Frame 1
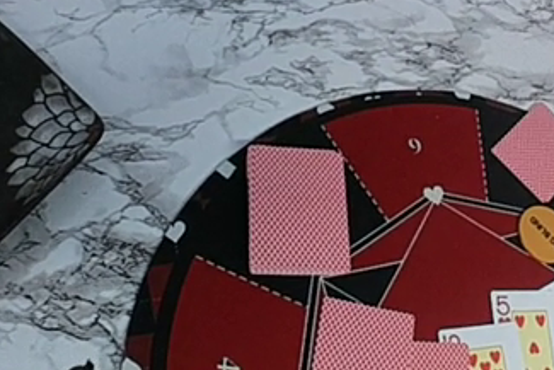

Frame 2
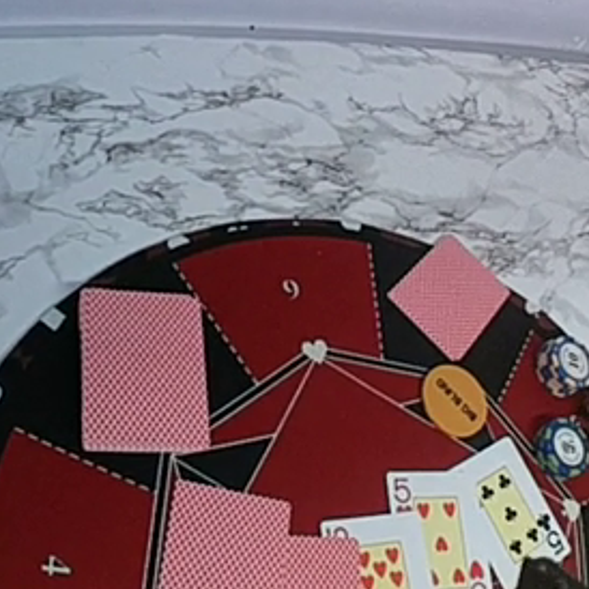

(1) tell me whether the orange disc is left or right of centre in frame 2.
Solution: right
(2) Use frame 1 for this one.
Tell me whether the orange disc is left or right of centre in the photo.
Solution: right
